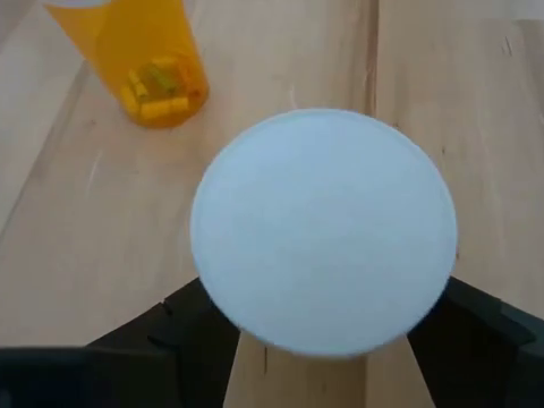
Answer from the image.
narrower than 3 cm, the white cap? Write 1 for yes and 0 for no. 0
